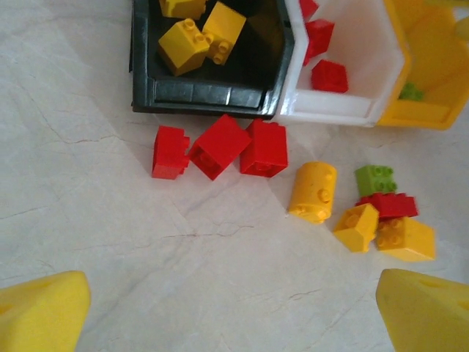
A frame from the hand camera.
Input: If I crop the image to keep only what lies left of the gripper, will the lime green brick at column 375, row 179 still be in the crop?
Output: No.
Input: If the arm swaps the places of the small red plastic brick at column 217, row 148 and the lime green brick at column 375, row 179, which way does the lime green brick at column 375, row 179 travel in the image, right or left?
Output: Left.
Input: Which direction, left or right as seen by the camera, moves the yellow cylinder at column 311, row 201 horizontally farther from the small red plastic brick at column 217, row 148?
Output: Right.
Input: From the camera's view, to sweep the yellow cylinder at column 311, row 201 away from the gripper, do you sweep to the right?
Output: Yes.
